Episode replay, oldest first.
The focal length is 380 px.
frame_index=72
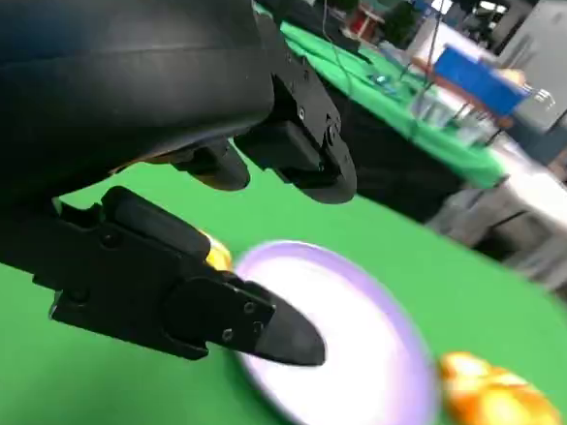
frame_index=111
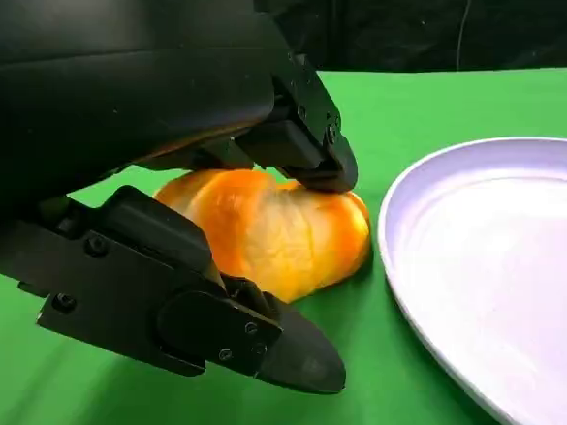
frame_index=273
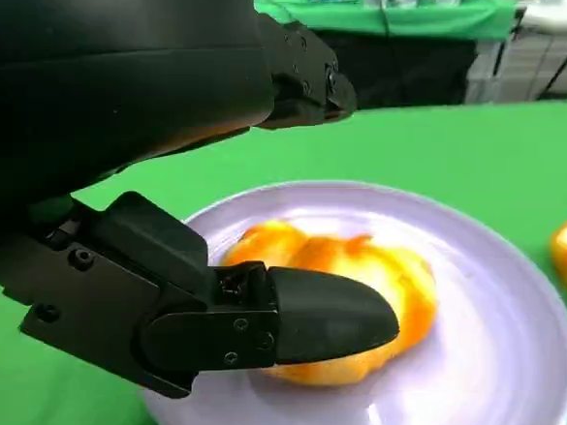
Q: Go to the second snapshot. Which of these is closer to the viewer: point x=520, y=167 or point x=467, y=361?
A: Point x=467, y=361
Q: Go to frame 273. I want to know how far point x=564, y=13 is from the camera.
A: About 0.860 m
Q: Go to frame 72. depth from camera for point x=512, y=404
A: About 0.309 m
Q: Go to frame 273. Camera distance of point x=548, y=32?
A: About 0.803 m
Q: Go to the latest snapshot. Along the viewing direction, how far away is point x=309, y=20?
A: About 0.736 m
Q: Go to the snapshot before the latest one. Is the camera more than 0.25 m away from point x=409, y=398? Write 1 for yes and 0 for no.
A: 0
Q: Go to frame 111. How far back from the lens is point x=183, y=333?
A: About 0.084 m
